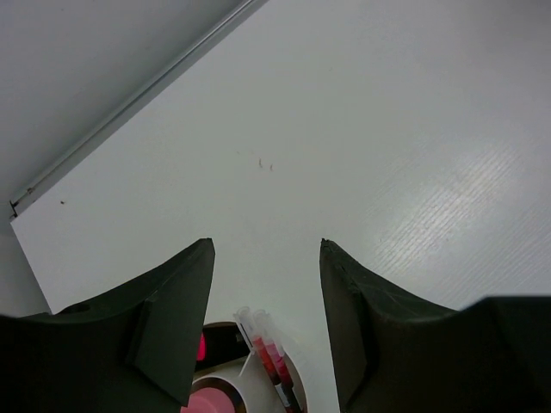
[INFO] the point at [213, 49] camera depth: 54 centimeters
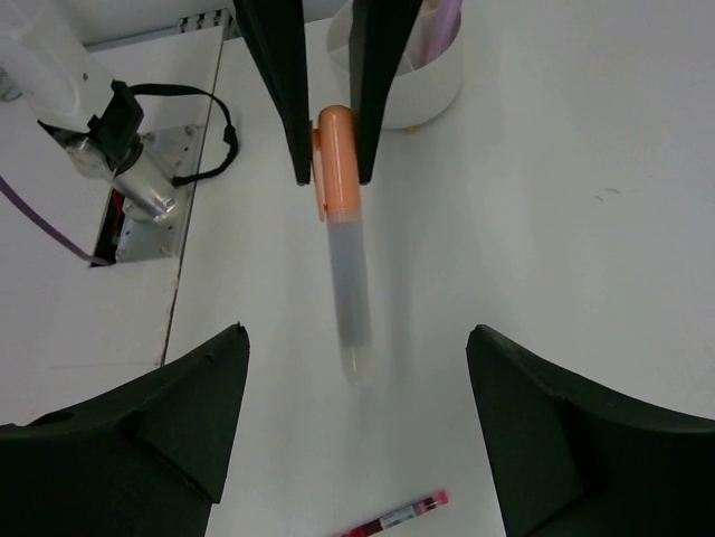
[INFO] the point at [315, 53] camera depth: 61 centimeters
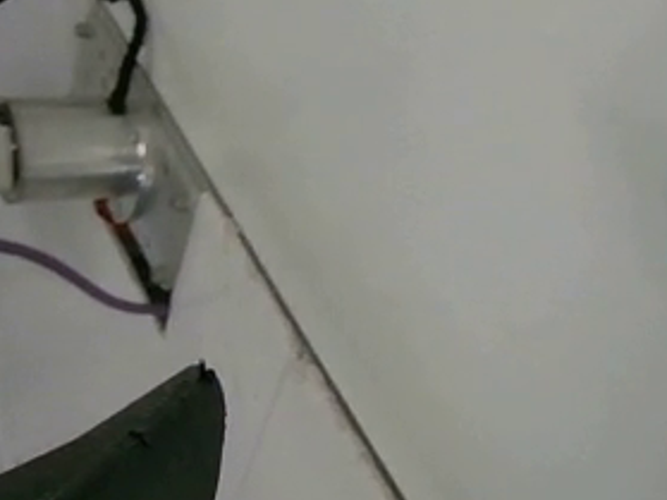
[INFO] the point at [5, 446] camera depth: 101 centimeters
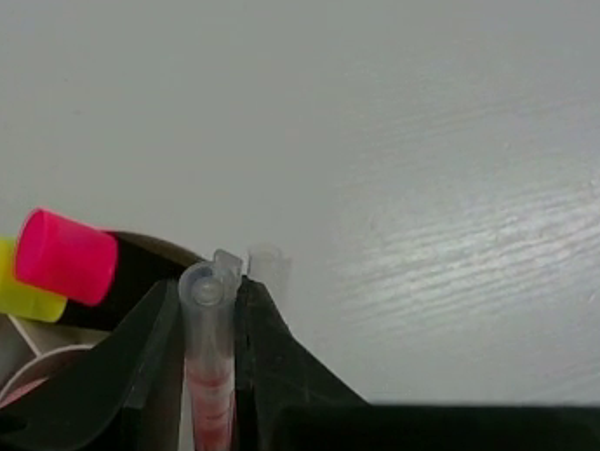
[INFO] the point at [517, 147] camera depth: 36 centimeters
